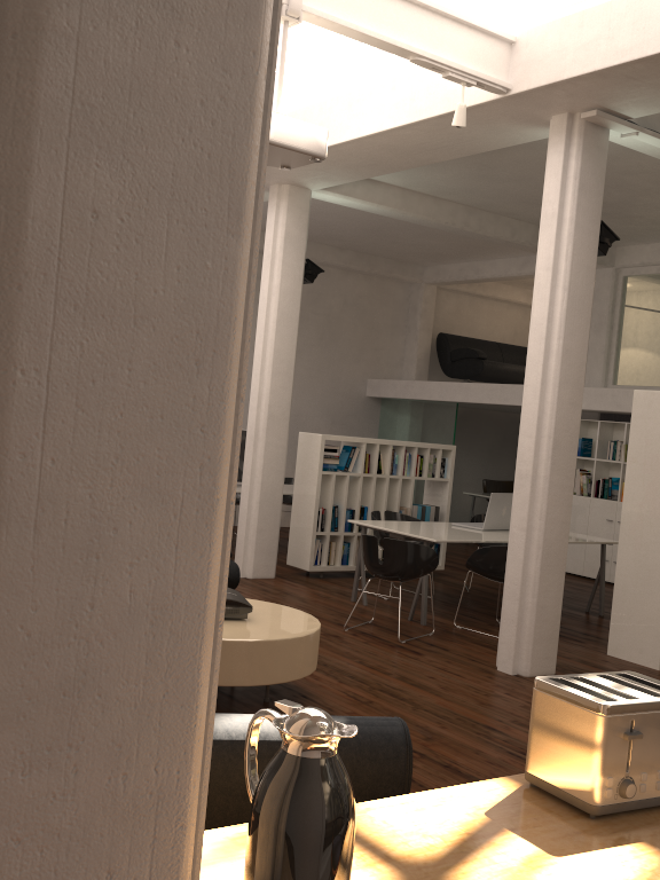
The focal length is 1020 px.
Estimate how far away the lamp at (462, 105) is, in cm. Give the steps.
Edge pixels: (460, 84), (460, 128)
Physical size ≈ 36.6 cm
Apparent size = 128 − 84 = 44 px
Depth = focal length × physical size / apparent size = 1020 × 36.6 / 44 = 848.5 cm
